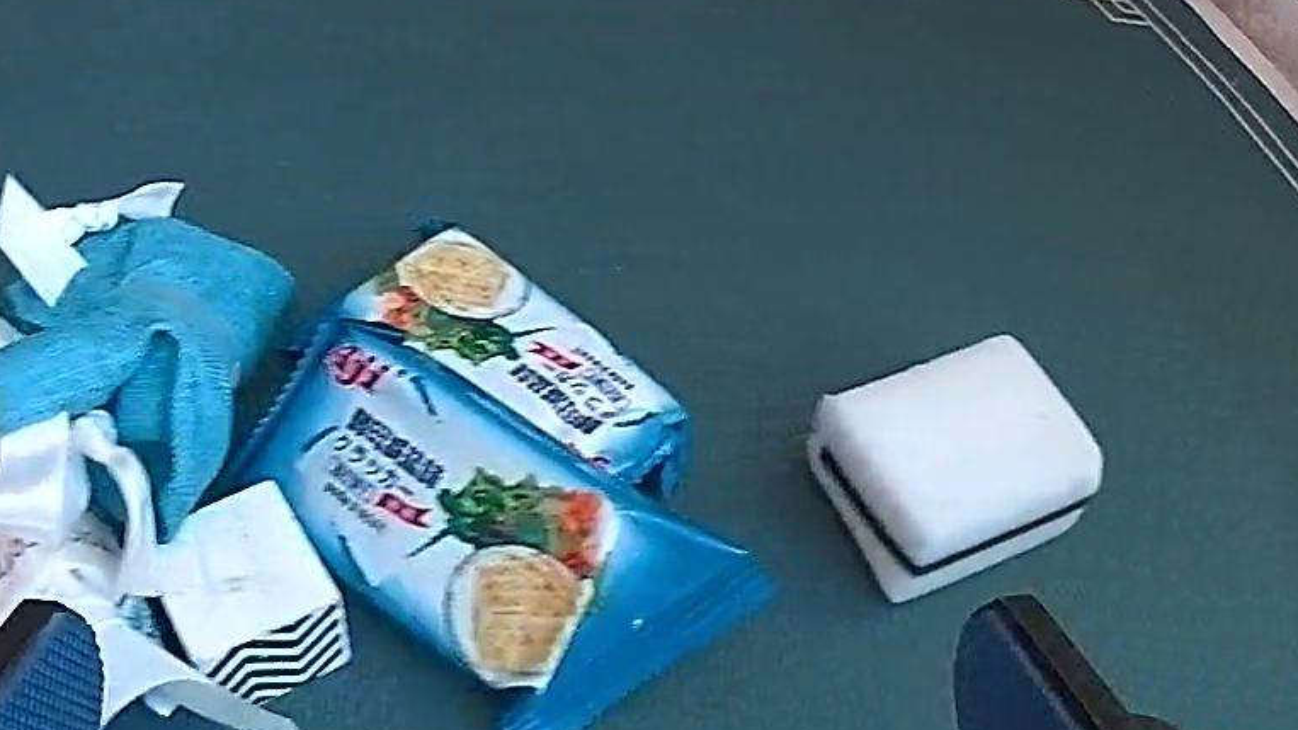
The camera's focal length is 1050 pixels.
**Which direction, left or right, would a camera pan that heads away from the small white box at <956, 461>?**
Left

**To centre the small white box at <956, 461> by trimming the frame, which side should I trim, left or right?**
Left

